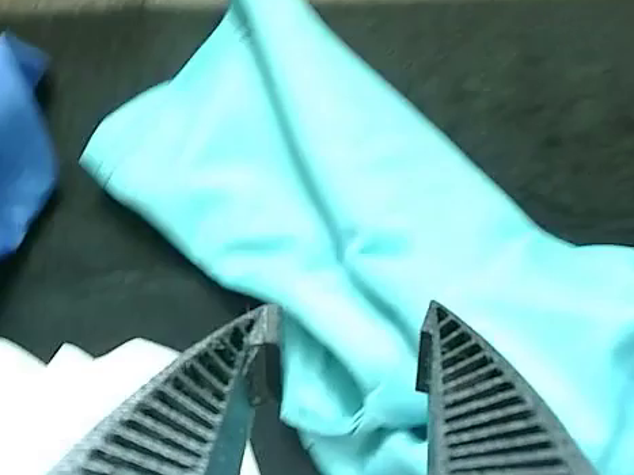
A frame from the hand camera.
Report the depth value at the white shirt near column 16, row 386. Roughly is fine. Roughly 28 cm.
Camera distance of the cyan shirt near column 424, row 257? Roughly is fine. Roughly 29 cm.
Please give distance of the cyan shirt near column 424, row 257 from the white shirt near column 16, row 386. Roughly is fine. Roughly 19 cm.
Does point column 255, row 354 appear closer to the camera than point column 228, row 175 in this picture? Yep.
Which is further off, point column 283, row 289 or point column 50, row 34? Point column 50, row 34.
